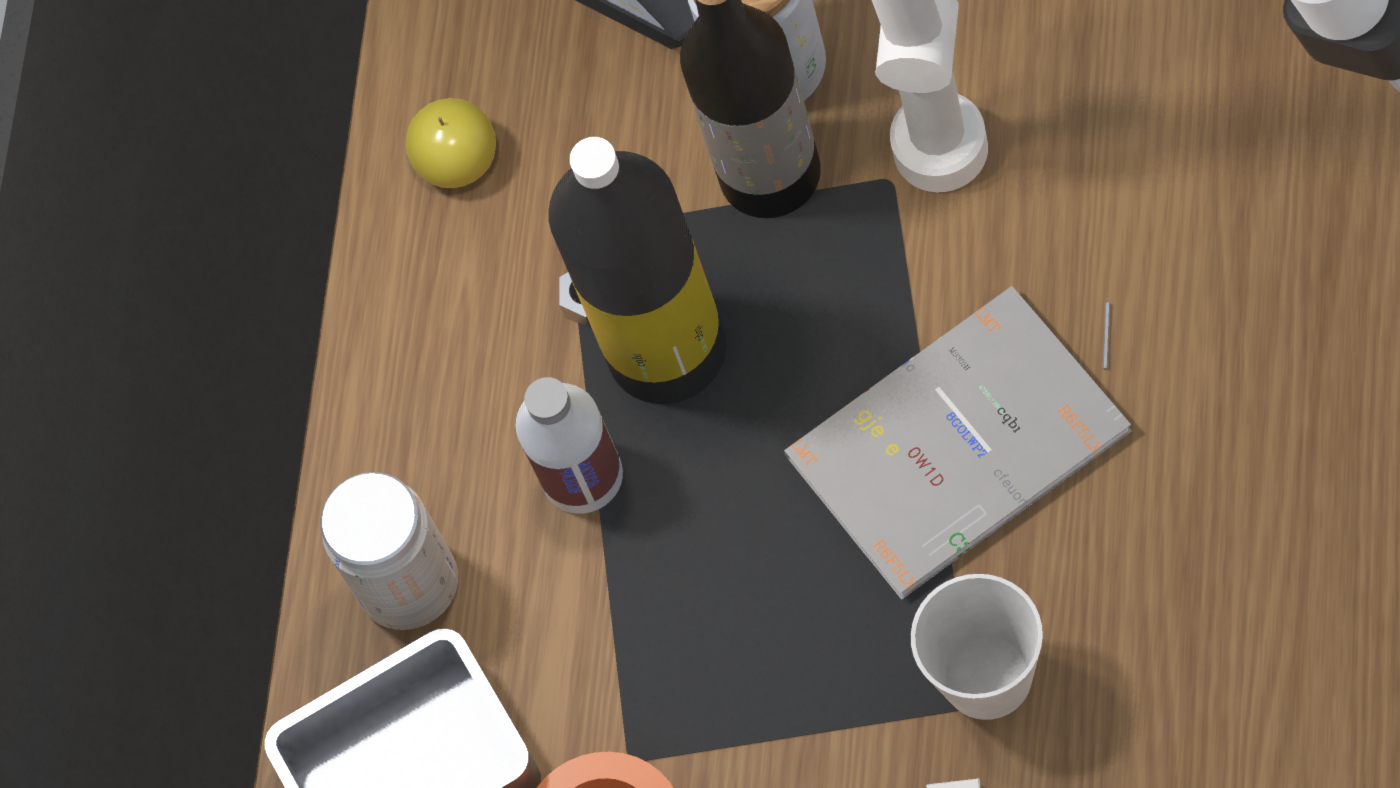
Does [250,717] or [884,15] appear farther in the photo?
[250,717]

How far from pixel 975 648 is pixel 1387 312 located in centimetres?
38.1

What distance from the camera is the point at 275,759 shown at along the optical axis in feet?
9.315

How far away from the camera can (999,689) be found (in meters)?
2.742

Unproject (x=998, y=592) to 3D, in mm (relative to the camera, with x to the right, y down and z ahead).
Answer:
(203, 135, 2786)

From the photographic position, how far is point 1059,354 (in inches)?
114.57

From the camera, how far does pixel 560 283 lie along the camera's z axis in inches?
117.42

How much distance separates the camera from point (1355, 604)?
9.247ft

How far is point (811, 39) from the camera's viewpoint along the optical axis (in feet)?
9.772

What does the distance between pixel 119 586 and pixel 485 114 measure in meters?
0.463

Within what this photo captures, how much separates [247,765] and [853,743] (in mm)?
816

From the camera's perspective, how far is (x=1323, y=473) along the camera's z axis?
112.58 inches

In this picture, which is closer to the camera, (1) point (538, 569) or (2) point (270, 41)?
(1) point (538, 569)

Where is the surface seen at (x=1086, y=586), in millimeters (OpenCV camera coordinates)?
(269, 134, 2853)

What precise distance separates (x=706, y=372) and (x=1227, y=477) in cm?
37.8

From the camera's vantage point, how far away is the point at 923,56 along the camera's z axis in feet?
9.216

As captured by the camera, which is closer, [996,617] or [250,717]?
[996,617]
